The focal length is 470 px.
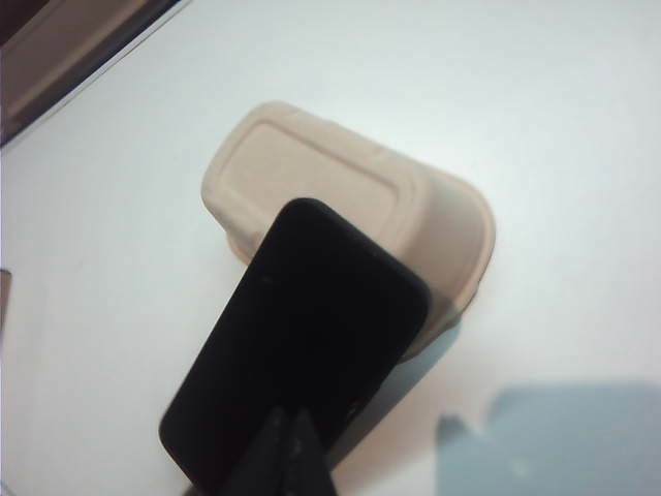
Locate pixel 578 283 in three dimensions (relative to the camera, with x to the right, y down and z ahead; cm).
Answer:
(10.8, 1.7, 21.1)

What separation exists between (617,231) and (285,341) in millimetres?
157

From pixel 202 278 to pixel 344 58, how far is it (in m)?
0.19

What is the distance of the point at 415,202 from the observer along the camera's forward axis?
0.683 ft

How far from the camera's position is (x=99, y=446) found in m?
0.32

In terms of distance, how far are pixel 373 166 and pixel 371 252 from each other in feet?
0.18

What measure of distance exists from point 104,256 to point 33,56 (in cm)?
38.7

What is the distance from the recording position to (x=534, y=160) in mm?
241

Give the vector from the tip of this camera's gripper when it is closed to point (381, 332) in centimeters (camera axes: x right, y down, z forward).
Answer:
(2.8, -0.1, 10.0)

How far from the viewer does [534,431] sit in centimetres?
20.0

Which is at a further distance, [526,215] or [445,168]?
[445,168]

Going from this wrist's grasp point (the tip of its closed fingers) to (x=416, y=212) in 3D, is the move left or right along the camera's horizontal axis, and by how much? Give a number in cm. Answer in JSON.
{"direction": "right", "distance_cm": 4.4}

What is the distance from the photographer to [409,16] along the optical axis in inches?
12.63

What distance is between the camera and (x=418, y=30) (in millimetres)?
312

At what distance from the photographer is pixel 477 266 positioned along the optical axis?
0.23 m

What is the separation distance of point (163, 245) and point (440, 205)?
0.24 m

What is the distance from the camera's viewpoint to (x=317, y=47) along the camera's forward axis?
361 millimetres

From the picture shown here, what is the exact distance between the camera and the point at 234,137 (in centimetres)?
29.2

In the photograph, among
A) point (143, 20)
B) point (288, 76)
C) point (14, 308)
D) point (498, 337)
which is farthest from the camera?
point (143, 20)

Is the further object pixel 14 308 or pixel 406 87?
pixel 14 308

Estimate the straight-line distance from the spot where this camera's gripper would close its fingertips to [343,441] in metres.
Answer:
0.16

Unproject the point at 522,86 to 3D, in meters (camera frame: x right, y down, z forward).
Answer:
(0.102, -0.088, 0.259)

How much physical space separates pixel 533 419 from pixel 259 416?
0.12 m

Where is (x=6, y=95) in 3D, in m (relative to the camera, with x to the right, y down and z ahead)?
(-0.458, -0.209, 0.651)

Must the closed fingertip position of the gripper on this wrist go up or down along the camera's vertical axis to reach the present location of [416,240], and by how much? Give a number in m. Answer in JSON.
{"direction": "up", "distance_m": 0.040}

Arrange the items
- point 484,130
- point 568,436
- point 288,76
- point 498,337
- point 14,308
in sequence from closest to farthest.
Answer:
point 568,436
point 498,337
point 484,130
point 288,76
point 14,308

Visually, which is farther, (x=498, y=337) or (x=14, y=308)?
(x=14, y=308)
